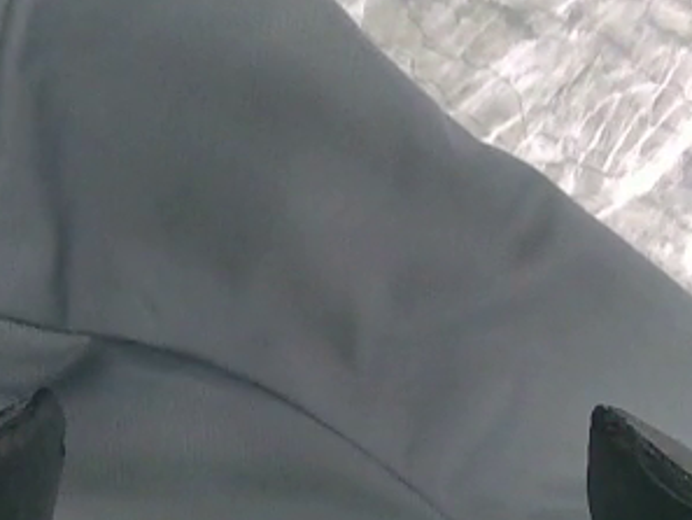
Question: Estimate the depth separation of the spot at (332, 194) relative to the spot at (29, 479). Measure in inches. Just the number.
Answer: 2.5

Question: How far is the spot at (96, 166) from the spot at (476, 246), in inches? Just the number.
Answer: 3.4

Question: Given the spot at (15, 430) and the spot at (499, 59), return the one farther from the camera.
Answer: spot at (499, 59)

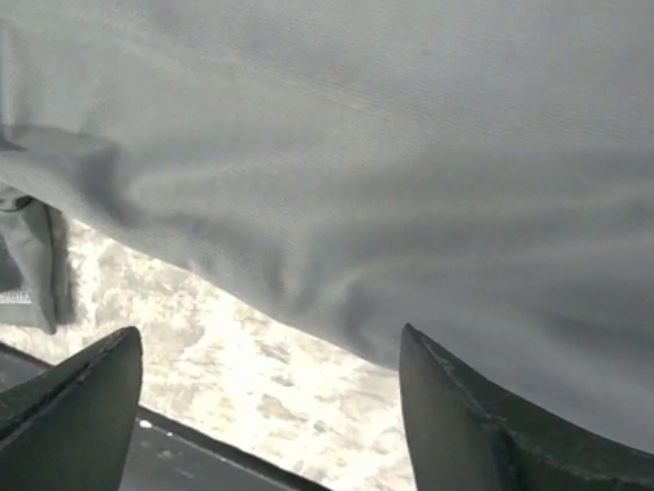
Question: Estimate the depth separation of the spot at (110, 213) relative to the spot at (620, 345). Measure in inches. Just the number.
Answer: 2.3

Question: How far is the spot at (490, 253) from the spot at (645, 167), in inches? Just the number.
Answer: 1.9

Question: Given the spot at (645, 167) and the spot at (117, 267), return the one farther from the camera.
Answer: spot at (117, 267)

